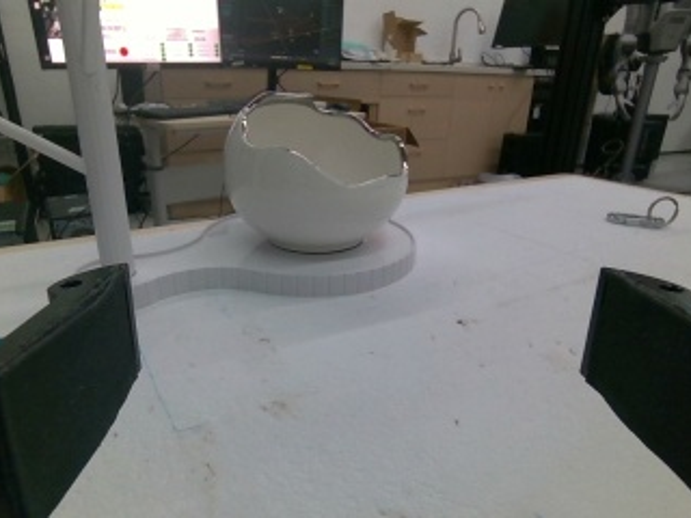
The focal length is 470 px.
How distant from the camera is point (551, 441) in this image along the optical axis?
7.60 inches

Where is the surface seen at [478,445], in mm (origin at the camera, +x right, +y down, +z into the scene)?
(52, 74, 188)

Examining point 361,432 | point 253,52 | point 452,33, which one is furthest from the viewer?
point 452,33

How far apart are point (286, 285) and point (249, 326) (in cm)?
4.7

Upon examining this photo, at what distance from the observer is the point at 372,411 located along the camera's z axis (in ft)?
0.668

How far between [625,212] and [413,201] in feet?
0.753

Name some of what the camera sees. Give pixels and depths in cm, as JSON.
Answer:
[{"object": "bowl", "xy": [316, 175], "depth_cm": 29.0}]

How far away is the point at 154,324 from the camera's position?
0.259 metres

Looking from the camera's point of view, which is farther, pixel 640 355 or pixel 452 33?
pixel 452 33

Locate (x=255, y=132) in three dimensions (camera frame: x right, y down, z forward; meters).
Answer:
(-0.067, -0.094, 0.344)

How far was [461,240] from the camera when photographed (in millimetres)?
422

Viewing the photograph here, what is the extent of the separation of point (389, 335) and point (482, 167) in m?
3.407

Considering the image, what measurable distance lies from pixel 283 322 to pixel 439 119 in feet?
10.036

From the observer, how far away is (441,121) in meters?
3.130

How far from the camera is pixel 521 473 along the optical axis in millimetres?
176

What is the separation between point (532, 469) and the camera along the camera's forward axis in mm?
178

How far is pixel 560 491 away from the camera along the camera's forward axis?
17.0 cm
